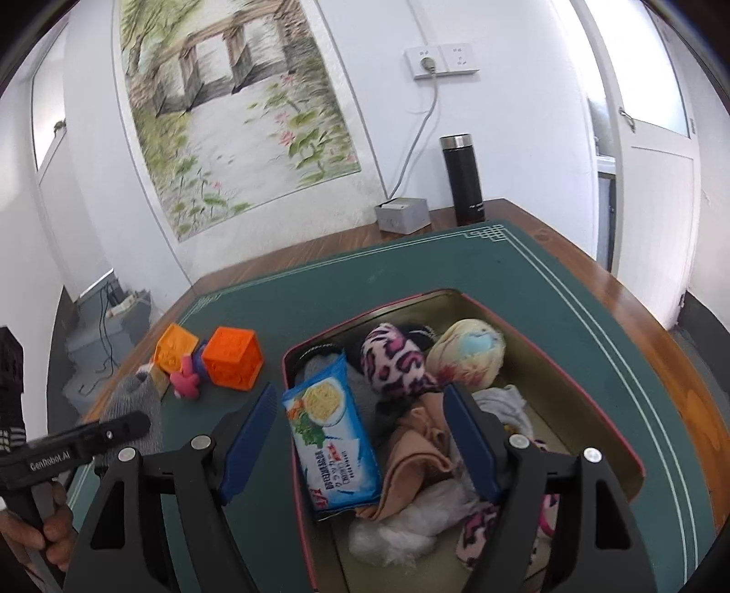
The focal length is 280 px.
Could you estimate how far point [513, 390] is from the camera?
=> It's about 5.6 in away.
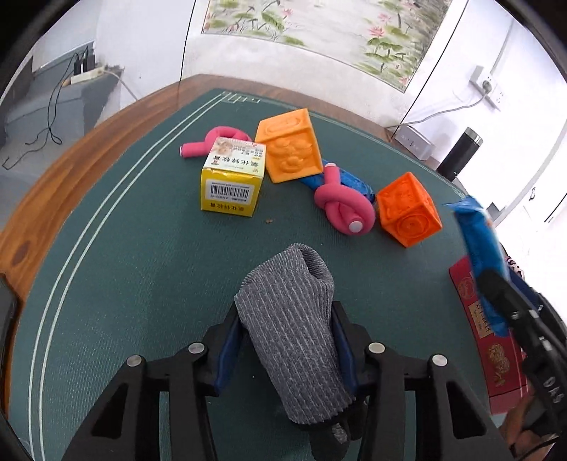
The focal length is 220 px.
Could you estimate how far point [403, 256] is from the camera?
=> It's about 8.5 in away.
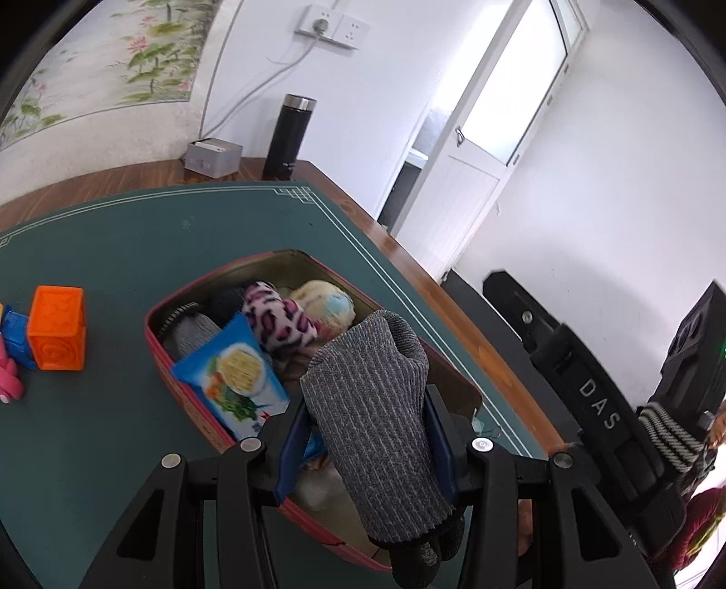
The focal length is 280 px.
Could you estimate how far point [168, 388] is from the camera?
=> It's about 7.2 in away.
